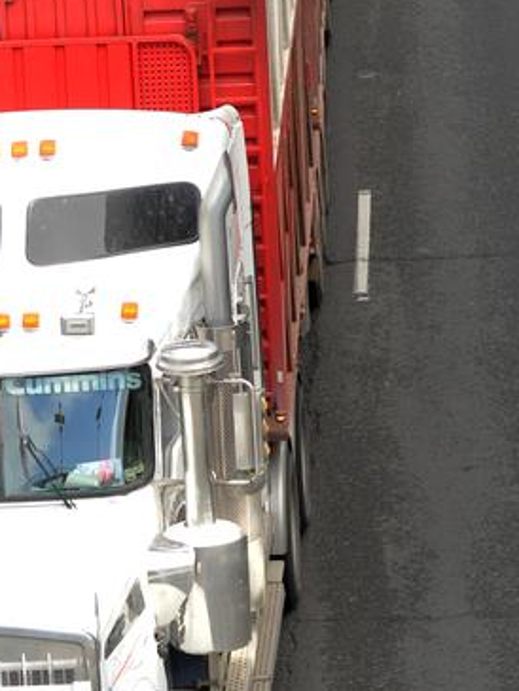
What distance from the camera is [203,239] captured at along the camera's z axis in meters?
15.6

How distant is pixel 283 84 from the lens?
19612 millimetres

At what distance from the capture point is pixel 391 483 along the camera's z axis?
21023 millimetres

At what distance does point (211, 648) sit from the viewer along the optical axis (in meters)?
15.4

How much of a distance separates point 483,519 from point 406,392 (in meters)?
2.49

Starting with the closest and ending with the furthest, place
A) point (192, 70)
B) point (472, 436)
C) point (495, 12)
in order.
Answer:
point (192, 70), point (472, 436), point (495, 12)

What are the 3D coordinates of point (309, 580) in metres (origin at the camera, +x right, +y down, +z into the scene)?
(0.35, 1.63, 19.56)

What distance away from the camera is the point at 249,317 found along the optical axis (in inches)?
681

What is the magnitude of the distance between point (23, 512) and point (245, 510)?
148 cm

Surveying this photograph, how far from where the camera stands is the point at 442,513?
2048cm

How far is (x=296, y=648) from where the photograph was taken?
18.6 m

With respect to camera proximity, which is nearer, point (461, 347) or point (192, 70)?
point (192, 70)

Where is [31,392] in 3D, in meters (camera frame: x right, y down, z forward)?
(-1.23, 0.26, 15.13)

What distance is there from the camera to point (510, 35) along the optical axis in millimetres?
31148

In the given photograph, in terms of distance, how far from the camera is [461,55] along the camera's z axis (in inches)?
1206

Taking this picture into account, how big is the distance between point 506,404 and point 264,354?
4.25m

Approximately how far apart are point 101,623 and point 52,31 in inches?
194

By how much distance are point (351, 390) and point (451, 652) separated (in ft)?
15.1

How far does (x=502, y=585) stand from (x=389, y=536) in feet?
3.85

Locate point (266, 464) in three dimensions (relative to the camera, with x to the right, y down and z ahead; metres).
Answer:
(0.04, 0.69, 16.30)

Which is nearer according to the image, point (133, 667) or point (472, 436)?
point (133, 667)

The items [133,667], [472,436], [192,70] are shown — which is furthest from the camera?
[472,436]

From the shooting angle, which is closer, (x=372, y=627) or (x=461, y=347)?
(x=372, y=627)
